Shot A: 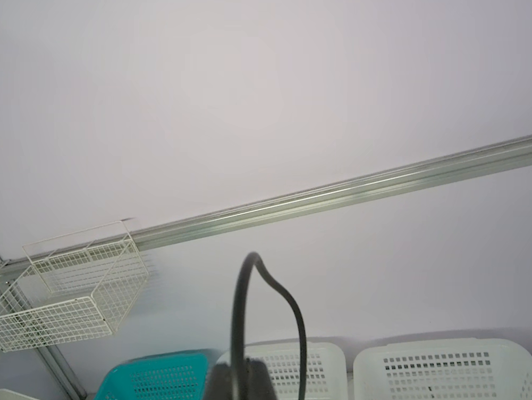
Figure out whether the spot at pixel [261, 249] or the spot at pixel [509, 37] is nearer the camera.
The spot at pixel [509, 37].

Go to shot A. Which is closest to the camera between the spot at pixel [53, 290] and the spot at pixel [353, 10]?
The spot at pixel [353, 10].

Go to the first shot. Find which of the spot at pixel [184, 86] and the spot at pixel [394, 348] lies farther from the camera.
The spot at pixel [394, 348].

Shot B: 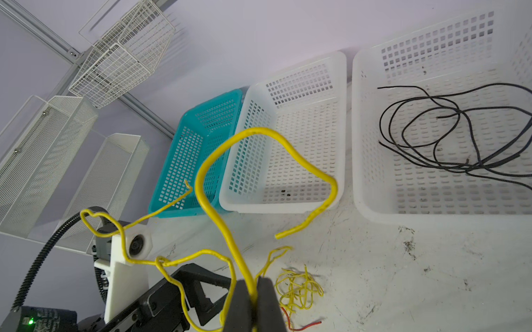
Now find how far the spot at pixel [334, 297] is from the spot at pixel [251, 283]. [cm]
Approx. 38.2 centimetres.

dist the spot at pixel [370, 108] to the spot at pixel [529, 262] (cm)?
Approx. 29.0 centimetres.

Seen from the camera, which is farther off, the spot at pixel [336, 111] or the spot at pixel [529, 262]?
The spot at pixel [336, 111].

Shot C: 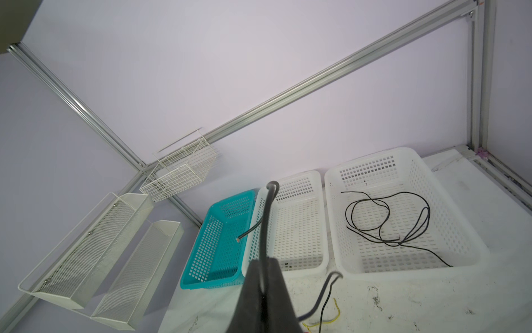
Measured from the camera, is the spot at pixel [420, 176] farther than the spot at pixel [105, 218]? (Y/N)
N.

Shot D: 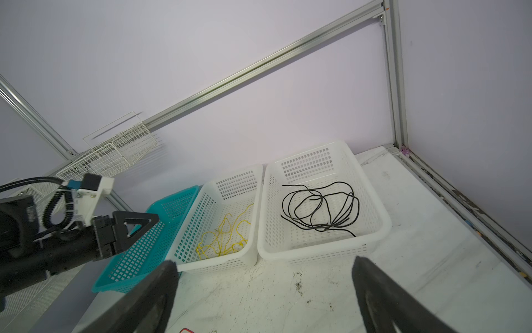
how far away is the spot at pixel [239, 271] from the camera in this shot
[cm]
Approx. 50.2 centimetres.

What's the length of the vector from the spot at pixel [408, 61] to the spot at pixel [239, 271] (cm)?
Approx. 69.0 centimetres.

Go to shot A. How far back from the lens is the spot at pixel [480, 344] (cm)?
Approx. 63.3 centimetres.

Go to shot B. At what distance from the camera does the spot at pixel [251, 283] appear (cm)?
Approx. 8.9 centimetres.

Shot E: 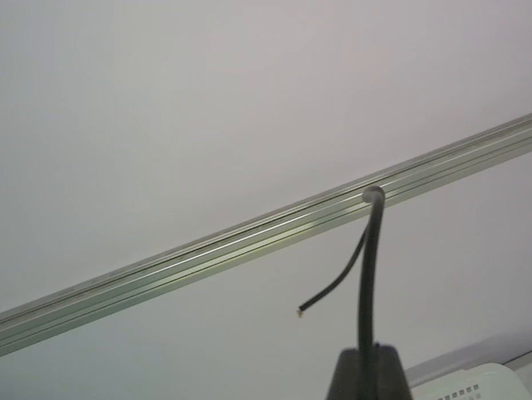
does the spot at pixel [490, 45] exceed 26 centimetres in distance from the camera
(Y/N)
Y.

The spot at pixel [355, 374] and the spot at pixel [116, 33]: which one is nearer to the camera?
The spot at pixel [355, 374].

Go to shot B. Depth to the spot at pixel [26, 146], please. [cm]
Approx. 56.2 centimetres.

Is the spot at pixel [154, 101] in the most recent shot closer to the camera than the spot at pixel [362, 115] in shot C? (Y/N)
Y.

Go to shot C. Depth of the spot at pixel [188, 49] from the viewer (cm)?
Approx. 54.9 centimetres.

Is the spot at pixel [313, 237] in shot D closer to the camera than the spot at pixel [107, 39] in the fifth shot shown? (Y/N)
N.

